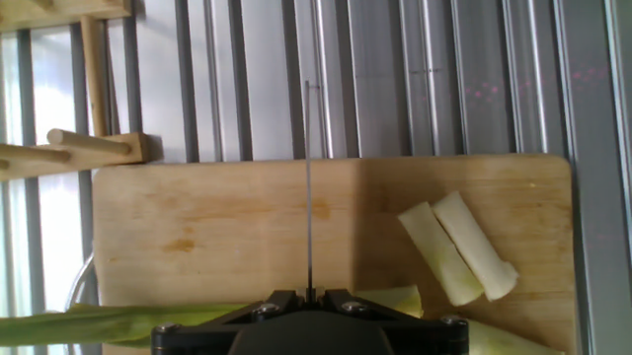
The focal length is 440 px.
- Quick check: how far is point column 414, row 36 from point column 182, row 241, in inches?
- About 8.9 inches apart.
- If I drew a straight line from point column 258, row 178 to the board located at column 217, row 217, how long would it be, in inches?
- ~1.5 inches
- What's the distance from my viewpoint to point column 295, row 270, in inches?
- 12.4 inches or so.
- What distance separates the board located at column 217, row 217 from the camera, in inches?
- About 12.4 inches.
- What's the distance from my viewpoint to point column 182, row 241, in inches?
- Roughly 12.4 inches.
- Are the camera and point column 255, row 79 separated by more than 30 inches? True or false?
- false
- What is the distance between the camera and point column 258, row 178, in inches?
- It's about 12.5 inches away.
- Measure point column 321, row 23 to point column 401, row 248, straight line. Give it in inches.
- About 7.0 inches apart.
